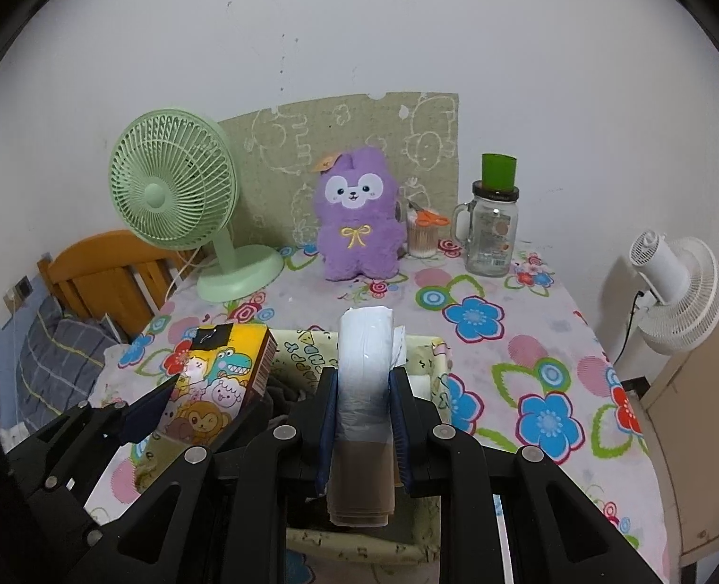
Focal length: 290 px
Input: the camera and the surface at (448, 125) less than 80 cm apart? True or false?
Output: True.
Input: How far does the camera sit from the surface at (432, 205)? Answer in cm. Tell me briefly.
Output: I'd say 51.7 cm.
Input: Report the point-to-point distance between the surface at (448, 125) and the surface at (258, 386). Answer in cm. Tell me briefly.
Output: My estimate is 49.1 cm.
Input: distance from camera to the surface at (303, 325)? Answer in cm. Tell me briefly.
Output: I'd estimate 38.2 cm.
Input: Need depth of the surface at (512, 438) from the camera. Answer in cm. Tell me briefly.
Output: The camera is 21.6 cm from the surface at (512, 438).
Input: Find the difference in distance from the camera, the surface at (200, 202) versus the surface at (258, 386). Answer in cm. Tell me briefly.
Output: That's about 18.8 cm.
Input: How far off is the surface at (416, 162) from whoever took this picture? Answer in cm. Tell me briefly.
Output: Roughly 47.5 cm.
